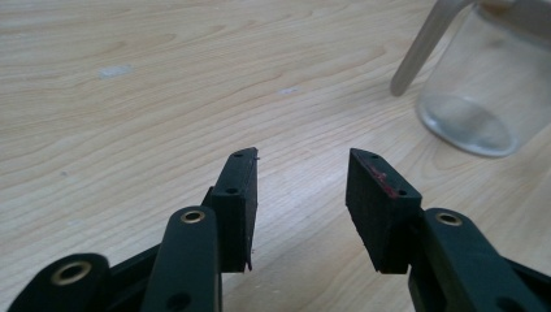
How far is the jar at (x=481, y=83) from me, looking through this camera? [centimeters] 17.0cm.
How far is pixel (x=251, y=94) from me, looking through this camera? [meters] 0.206m.
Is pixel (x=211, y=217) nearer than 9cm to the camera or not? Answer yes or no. Yes.
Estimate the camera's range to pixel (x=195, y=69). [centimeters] 21.8cm.
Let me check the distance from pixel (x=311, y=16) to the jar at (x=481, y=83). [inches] 8.2in.
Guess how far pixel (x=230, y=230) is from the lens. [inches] 2.9in.
